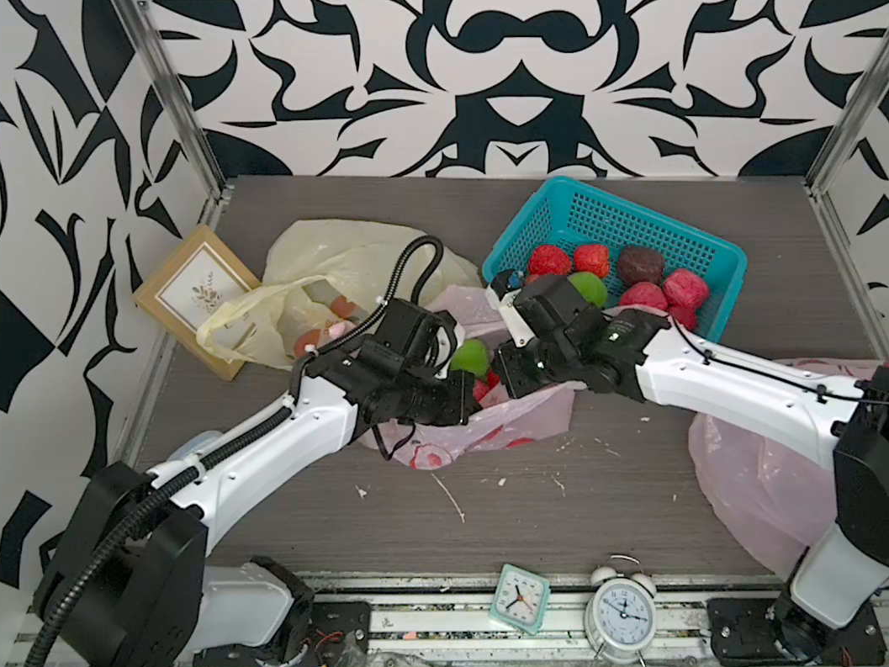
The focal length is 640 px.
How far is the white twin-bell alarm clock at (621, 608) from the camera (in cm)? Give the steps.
Physical span ~ 8.4 cm
Edges: (585, 600), (657, 615)
Span in pixels = sqrt((657 - 585)**2 + (615 - 600)**2) = 74 px
Depth = focal length * physical span / span in pixels = 640 * 8.4 / 74 = 72.6 cm
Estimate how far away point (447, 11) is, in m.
1.000
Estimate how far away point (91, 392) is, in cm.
90.7
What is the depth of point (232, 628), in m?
0.565
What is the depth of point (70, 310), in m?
0.865
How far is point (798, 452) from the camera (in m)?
0.512
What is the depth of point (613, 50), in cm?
106.2
